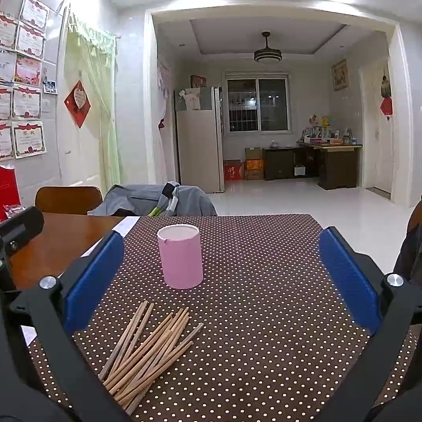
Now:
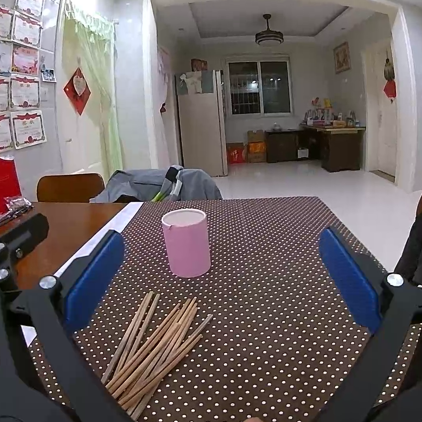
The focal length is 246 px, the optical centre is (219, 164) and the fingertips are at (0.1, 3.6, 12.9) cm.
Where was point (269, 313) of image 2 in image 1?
[257, 323]
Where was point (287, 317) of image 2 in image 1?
[276, 327]
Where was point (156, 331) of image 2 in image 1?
[149, 337]
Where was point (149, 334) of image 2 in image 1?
[143, 340]
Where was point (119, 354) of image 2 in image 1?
[114, 357]
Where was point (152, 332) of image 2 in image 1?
[146, 338]
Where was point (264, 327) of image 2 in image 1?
[253, 336]
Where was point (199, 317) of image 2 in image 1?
[190, 326]
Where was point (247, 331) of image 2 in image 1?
[236, 339]
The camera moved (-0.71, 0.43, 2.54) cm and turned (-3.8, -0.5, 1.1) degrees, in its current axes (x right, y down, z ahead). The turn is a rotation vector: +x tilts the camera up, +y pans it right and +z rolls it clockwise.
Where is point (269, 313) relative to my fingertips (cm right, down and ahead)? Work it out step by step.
Match in image 1: (257, 323)
Lens distortion: too large to triangulate
Depth by eye ≈ 30.9 cm
Right of the camera ≈ 7.4 cm
Down from the camera ≈ 21.9 cm
Offset = (right, down, depth) − fingertips = (7.4, 21.9, 30.9) − (0.1, 3.6, 12.9) = (7.3, 18.3, 18.0) cm
Is that point where the fingertips would close? no
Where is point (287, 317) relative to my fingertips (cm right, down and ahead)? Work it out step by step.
Match in image 1: (276, 327)
Lens distortion: too large to triangulate
Depth by eye ≈ 29.6 cm
Right of the camera ≈ 9.9 cm
Down from the camera ≈ 22.2 cm
Offset = (right, down, depth) − fingertips = (9.9, 22.2, 29.6) − (0.1, 3.6, 12.9) = (9.8, 18.6, 16.7) cm
Is that point where the fingertips would close? no
